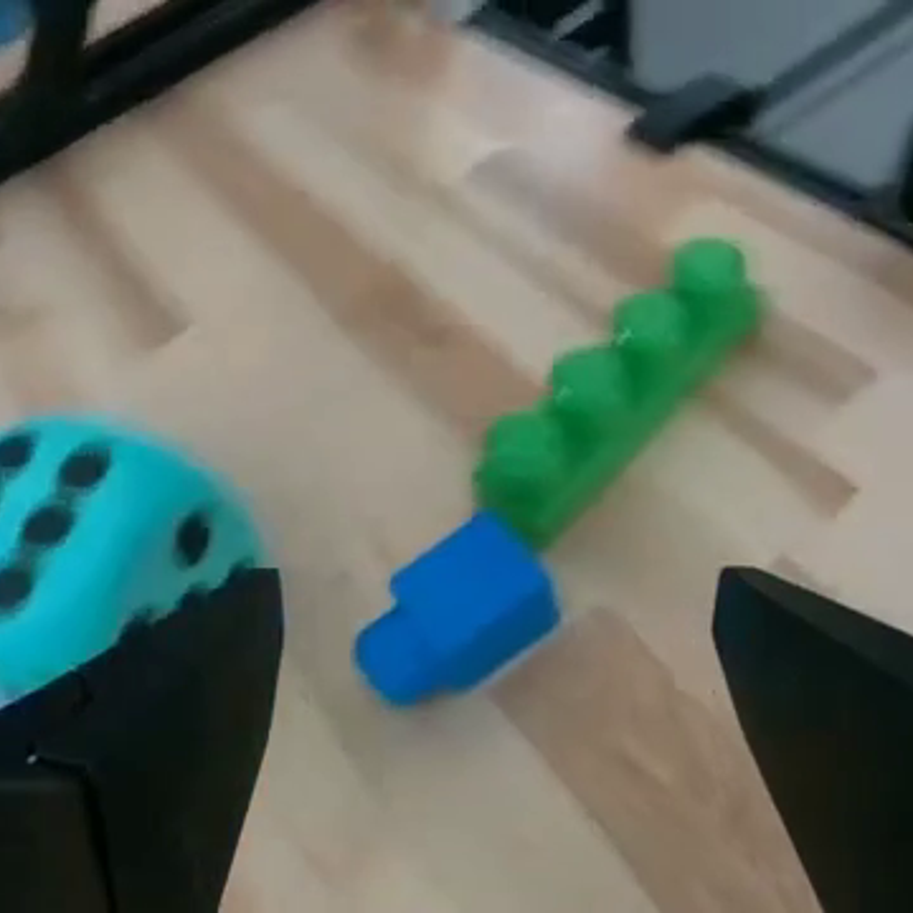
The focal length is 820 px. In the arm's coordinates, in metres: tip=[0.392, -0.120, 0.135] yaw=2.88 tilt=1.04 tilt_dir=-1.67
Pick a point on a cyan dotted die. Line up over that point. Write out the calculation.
Cyan dotted die: at (72, 528)
Spot straight below the gripper: (620, 857)
Error right in the image ~ -0.124 m
Error up in the image ~ 0.067 m
Image right, in the arm's axes = (cos(yaw), sin(yaw)) = (cos(2.88), sin(2.88)) = (-0.966, 0.259)
Image up, in the arm's axes = (-sin(yaw), cos(yaw)) = (-0.259, -0.966)
Move = error right * image right + error up * image up = -0.124 * (-0.966, 0.259) + 0.067 * (-0.259, -0.966) = (0.102, -0.097) m
Goal = tip + move = (0.392, -0.120) + (0.102, -0.097) = (0.494, -0.217) m
Distance to move = sqrt(0.102**2 + (-0.097)**2) = 0.141 m
Lined up before the move (within 0.02 m)? 0.141 >= 0.02, so no
